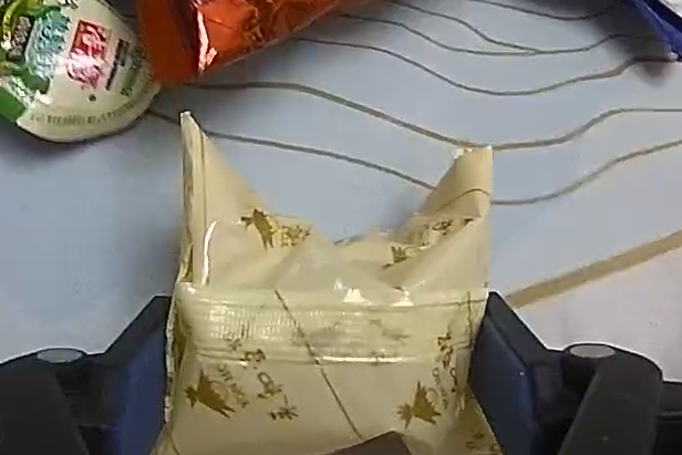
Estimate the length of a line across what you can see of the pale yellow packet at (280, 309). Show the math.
Actual span ≈ 4.8 cm
Edges: (173, 298), (475, 331)
Apparent span = √((475 - 173)² + (331 - 298)²) = 304 px
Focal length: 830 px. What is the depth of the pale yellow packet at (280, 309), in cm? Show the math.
Depth = focal length · actual span / apparent span = 830 · 4.8 / 304 = 13.1 cm
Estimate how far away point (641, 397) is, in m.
0.09
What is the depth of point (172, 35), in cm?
16.0
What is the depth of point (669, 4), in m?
0.20
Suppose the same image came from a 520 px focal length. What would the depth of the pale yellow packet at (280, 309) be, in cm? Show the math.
Depth = focal length · actual span / apparent span = 520 · 4.8 / 304 = 8.2 cm
